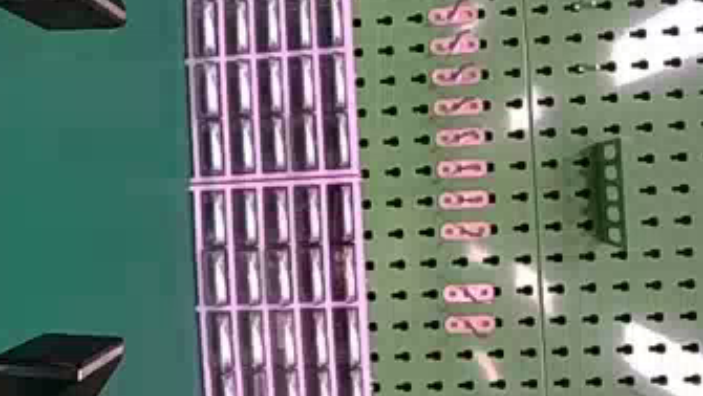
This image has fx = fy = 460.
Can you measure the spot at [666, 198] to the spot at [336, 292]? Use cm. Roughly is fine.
54 cm
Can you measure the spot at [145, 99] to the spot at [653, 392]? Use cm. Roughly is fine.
85 cm
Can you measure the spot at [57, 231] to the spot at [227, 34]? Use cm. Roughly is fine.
35 cm
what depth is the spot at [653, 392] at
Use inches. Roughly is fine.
29 in
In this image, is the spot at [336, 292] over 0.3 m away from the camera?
Yes
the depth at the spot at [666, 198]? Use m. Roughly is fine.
0.72 m
